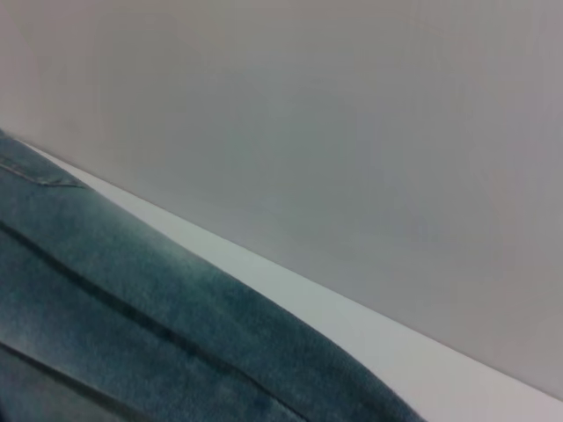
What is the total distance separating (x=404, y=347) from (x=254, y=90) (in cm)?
22.4

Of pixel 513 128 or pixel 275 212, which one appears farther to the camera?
pixel 275 212

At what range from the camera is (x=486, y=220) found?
32.8cm

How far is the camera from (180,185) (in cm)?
51.8

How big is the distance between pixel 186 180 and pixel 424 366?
274 millimetres

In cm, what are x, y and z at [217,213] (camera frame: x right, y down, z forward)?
(-6.5, 0.1, 49.5)

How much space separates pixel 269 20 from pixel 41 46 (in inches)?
12.78

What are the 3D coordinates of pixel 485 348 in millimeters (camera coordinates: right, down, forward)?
(134, 93, 364)

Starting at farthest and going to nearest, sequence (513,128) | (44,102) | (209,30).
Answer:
(44,102) → (209,30) → (513,128)

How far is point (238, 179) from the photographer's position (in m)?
0.461

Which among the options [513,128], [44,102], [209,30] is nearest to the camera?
[513,128]

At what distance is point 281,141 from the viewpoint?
414mm

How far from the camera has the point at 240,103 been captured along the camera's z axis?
17.02 inches

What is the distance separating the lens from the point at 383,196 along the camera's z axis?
36.9cm

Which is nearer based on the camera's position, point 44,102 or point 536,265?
point 536,265

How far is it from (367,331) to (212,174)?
196 millimetres

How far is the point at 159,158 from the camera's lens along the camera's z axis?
1.720 feet

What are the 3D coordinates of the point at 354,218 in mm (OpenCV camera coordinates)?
(49, 5, 393)

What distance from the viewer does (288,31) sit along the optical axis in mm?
385

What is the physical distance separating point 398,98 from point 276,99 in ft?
0.344

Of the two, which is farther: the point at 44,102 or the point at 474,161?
the point at 44,102

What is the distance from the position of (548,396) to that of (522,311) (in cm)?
6.1

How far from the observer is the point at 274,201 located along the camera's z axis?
44.1cm
